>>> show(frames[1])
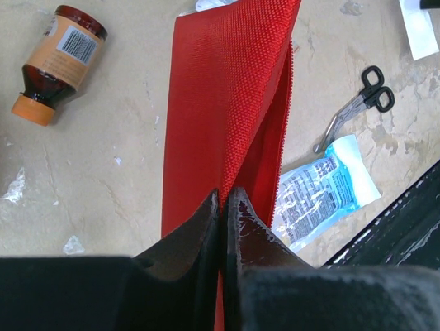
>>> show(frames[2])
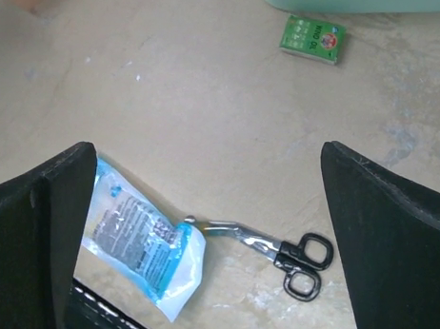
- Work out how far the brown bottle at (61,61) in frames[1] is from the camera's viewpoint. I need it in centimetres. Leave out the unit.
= 28.3
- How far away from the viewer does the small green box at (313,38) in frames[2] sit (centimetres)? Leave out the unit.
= 39.8
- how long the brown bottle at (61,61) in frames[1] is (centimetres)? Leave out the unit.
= 9.9
